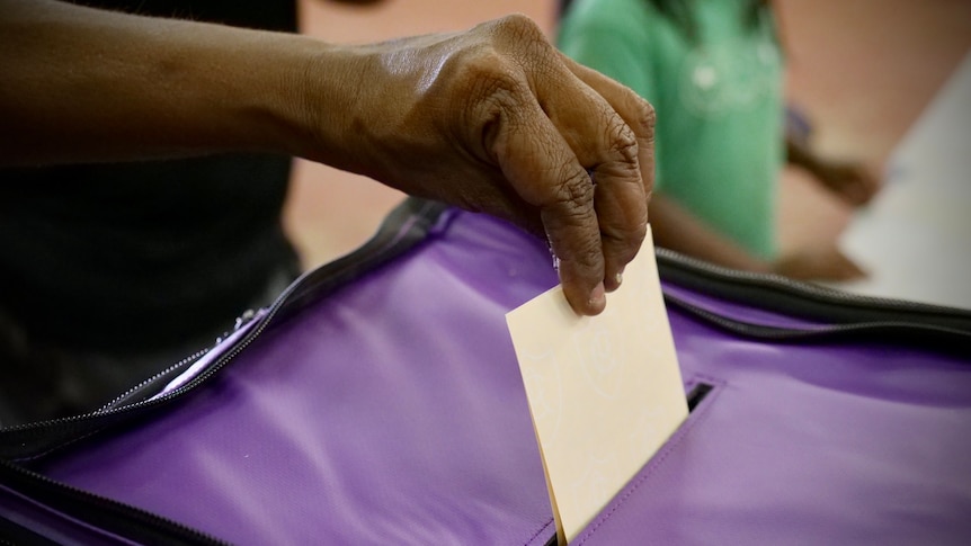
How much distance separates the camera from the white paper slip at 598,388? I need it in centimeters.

I'd say 47.4cm.

